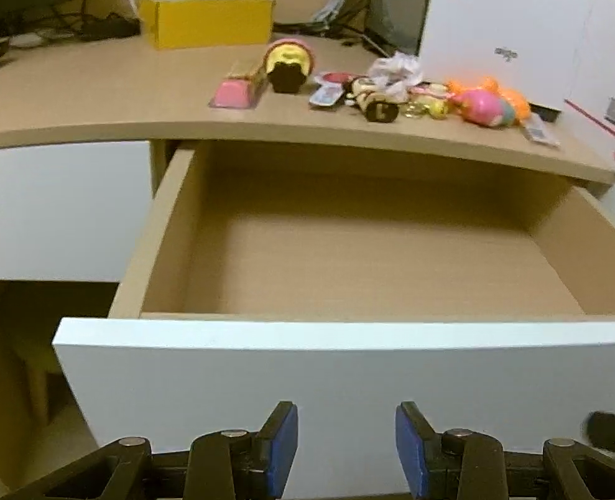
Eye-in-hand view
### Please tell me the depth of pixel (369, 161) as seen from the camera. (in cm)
54.6 centimetres.

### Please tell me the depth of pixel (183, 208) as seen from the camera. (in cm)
34.6 centimetres.

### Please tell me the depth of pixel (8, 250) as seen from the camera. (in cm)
41.4 centimetres.

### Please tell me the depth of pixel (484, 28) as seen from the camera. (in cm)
45.7 centimetres.

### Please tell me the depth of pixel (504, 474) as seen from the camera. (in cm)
7.5 centimetres.

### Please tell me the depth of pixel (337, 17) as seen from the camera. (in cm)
79.5 centimetres.

